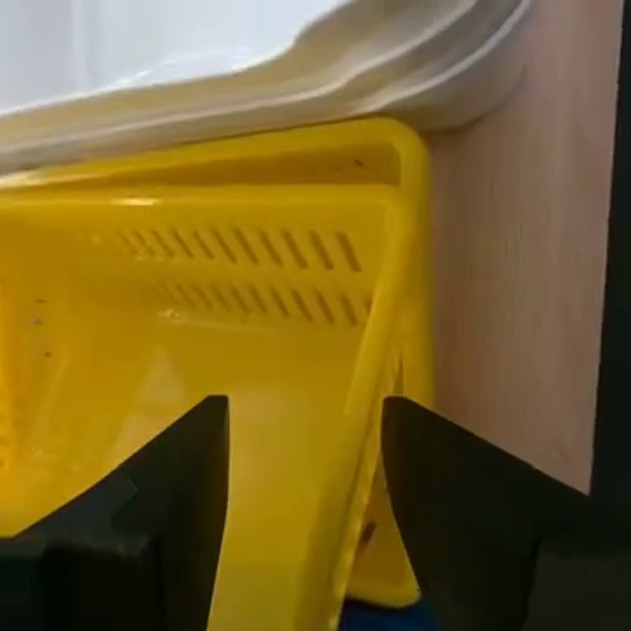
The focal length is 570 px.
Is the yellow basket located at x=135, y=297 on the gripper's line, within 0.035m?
No
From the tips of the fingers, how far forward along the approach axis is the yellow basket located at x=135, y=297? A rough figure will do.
Around 0.13m
